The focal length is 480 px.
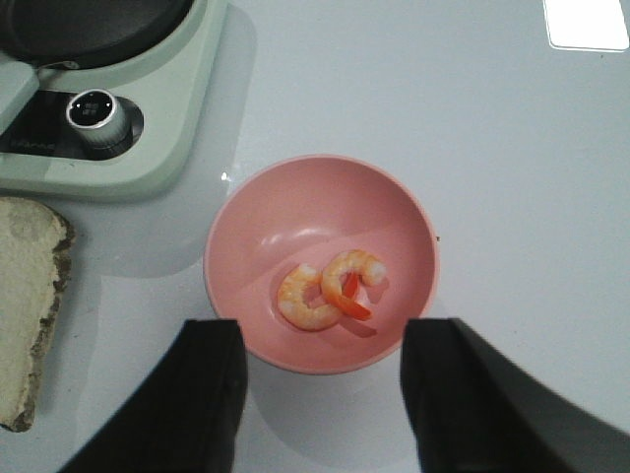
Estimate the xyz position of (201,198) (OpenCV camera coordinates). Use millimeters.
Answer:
(-84, -20, 367)

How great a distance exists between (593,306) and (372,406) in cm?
16.0

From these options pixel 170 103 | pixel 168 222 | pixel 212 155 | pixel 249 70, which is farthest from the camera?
pixel 249 70

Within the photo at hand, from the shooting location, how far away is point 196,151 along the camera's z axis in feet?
1.263

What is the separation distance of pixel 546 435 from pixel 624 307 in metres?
0.309

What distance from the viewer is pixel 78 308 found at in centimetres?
33.2

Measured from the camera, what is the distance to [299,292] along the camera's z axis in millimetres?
317

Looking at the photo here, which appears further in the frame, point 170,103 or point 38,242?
point 170,103

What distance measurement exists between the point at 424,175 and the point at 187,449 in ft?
1.058

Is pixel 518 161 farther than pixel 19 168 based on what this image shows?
Yes

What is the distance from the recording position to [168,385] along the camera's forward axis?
86 mm

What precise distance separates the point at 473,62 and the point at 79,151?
318 millimetres

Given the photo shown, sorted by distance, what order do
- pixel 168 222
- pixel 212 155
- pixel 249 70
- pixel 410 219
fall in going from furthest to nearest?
pixel 249 70 → pixel 212 155 → pixel 168 222 → pixel 410 219

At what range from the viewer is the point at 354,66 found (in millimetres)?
417

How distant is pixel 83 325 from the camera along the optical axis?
327mm

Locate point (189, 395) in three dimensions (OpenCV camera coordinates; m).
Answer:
(-0.021, 0.029, 0.083)

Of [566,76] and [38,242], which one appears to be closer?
[38,242]

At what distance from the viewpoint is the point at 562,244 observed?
1.122 ft

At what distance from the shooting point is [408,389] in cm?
10.5

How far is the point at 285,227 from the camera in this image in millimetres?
334

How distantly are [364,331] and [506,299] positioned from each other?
101 mm

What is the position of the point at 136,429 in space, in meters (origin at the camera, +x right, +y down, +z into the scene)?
(-0.027, 0.032, 0.076)

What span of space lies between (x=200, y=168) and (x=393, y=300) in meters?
0.180
